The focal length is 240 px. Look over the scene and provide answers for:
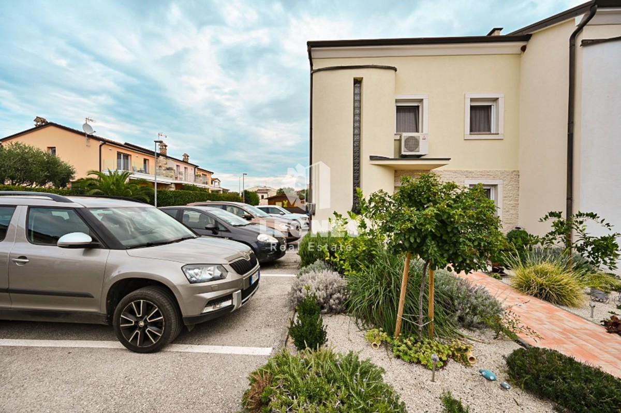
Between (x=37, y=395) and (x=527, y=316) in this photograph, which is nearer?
(x=37, y=395)

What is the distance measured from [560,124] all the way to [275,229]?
8092 mm

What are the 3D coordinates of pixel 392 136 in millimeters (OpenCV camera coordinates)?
(2609, -2245, 7727)

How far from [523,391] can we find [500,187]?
7697 millimetres

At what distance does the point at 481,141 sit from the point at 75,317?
33.7 feet

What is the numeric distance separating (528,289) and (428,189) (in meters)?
3.49

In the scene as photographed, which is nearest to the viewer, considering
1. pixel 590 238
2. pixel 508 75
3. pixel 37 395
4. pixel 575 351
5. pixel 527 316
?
pixel 37 395

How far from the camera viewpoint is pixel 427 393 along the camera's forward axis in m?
1.90

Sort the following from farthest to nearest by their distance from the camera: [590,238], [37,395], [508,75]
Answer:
1. [508,75]
2. [590,238]
3. [37,395]

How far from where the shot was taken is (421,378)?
6.77 ft

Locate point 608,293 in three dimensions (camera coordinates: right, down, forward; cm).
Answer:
(508, 148, 411)

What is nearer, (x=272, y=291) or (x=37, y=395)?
(x=37, y=395)

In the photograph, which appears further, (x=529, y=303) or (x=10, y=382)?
(x=529, y=303)

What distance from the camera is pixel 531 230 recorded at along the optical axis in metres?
7.27

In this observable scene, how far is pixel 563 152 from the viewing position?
6.21 metres

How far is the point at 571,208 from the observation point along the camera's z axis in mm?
5918

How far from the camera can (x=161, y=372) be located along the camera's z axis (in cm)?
224

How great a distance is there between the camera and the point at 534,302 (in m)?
3.74

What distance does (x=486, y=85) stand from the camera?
7.85 m

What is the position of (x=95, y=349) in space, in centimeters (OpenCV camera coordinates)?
(-232, 154, 261)

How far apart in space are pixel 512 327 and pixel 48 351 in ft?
16.7

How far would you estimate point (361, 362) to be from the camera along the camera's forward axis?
195 centimetres

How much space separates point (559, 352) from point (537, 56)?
860cm
